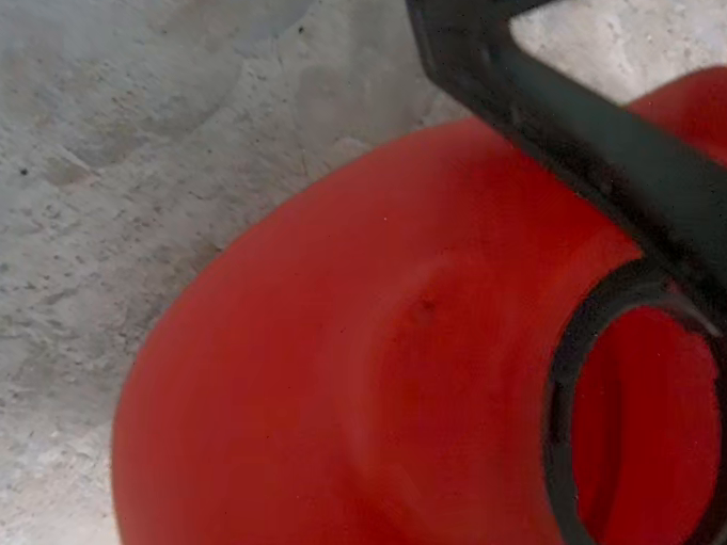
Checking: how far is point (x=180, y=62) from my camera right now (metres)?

~0.168 m

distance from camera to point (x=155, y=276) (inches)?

~6.6 in

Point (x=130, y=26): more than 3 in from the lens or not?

yes

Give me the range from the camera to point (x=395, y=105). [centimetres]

~17.8 cm

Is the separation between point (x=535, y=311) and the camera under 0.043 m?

no

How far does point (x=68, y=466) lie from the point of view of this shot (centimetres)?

~16.6 cm

